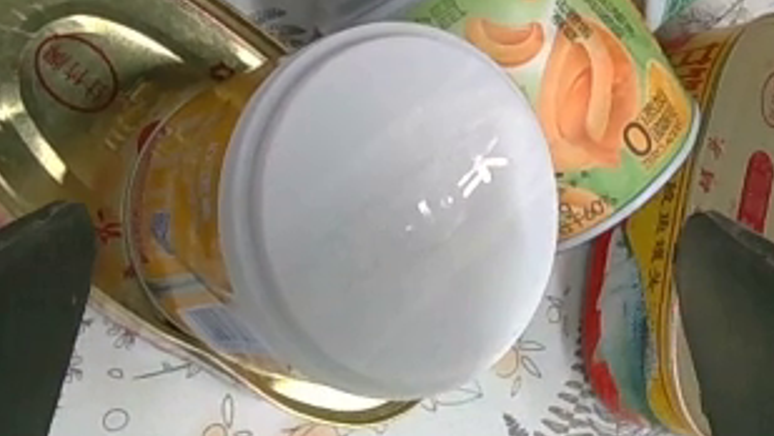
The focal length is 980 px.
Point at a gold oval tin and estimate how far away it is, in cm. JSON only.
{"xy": [81, 41], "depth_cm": 21.5}
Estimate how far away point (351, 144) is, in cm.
16.4
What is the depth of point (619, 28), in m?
0.255
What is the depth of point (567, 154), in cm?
24.7
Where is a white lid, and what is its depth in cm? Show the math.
Location: (387, 194)
Edge pixels: (387, 23), (387, 397)
Span in pixels = 397 - 23 = 374 px
Physical span ~ 6.4 cm
Distance = focal length * physical span / span in pixels = 980 * 6.4 / 374 = 16.8 cm
